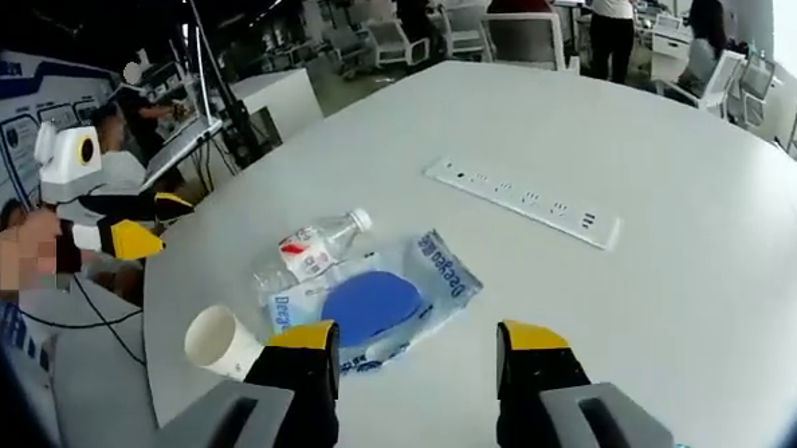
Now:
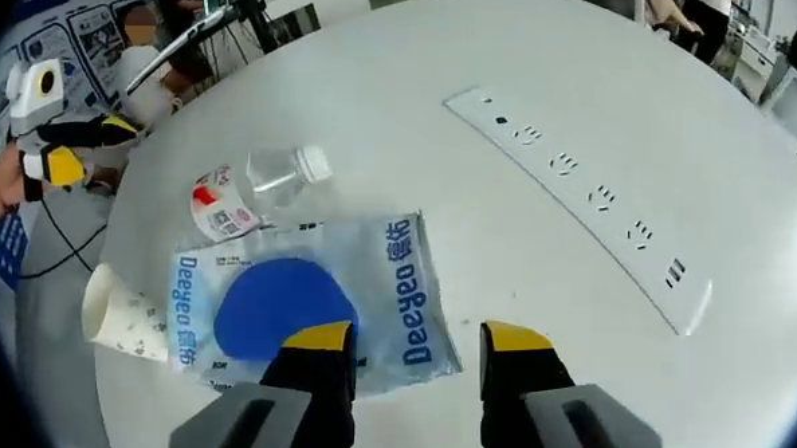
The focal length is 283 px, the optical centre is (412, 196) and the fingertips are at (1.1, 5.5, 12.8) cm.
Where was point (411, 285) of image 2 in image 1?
[442, 260]
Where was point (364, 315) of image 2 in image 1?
[422, 286]
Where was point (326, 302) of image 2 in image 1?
[397, 291]
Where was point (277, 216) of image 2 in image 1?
[346, 254]
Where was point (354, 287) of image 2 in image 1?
[410, 275]
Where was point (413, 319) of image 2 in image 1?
[449, 275]
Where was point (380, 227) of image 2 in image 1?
[414, 242]
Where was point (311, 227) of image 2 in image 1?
[371, 254]
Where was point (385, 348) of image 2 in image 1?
[440, 295]
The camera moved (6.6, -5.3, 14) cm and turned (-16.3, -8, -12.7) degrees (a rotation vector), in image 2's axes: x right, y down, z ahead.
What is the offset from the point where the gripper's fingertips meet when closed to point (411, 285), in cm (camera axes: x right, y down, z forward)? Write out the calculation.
Same point in image 1: (442, 260)
Lens distortion: small
Without the rotation = (442, 260) rotated by (16.3, 8, 12.7) degrees = (475, 189)
Parallax in y = 189 - 285 = -96 px
Pixels from centre = 189 - 196 = -7 px
Depth = (focal length · move down - pixels from centre · move ahead) / parallax = (283 · (-5.3) - (-7) · 14) / (-96) = (-1499.9 - (-98)) / (-96) = -1401.9 / (-96) = 14.6 cm
Right of the camera = (x - centre x) · depth / focal length = (411 - 412) · 14.6 / 283 = -0.1 cm
Down from the camera = (y - centre y) · depth / focal length = (285 - 196) · 14.6 / 283 = 4.6 cm
From the fingertips = (right, down, depth) - fingertips = (-0.1, 4.6, 14.6) - (1.1, 5.5, 12.8) = (-1.2, -0.9, 1.8) cm
Is that point where the fingertips would close? no
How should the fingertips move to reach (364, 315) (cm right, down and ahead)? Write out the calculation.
Same point in image 1: (422, 286)
Lens distortion: small
Without the rotation = (422, 286) rotated by (16.3, 8, 12.7) degrees = (450, 208)
Parallax in y = 208 - 315 = -107 px
Pixels from centre = 208 - 196 = 12 px
Depth = (focal length · move down - pixels from centre · move ahead) / parallax = (283 · (-5.3) - 12 · 14) / (-107) = (-1499.9 - 168) / (-107) = -1667.9 / (-107) = 15.6 cm
Right of the camera ≈ -2.9 cm
Down from the camera ≈ 7.1 cm
From the fingertips = (right, down, depth) - fingertips = (-2.9, 7.1, 15.6) - (1.1, 5.5, 12.8) = (-4.0, 1.6, 2.8) cm
Is that point where the fingertips would close? no
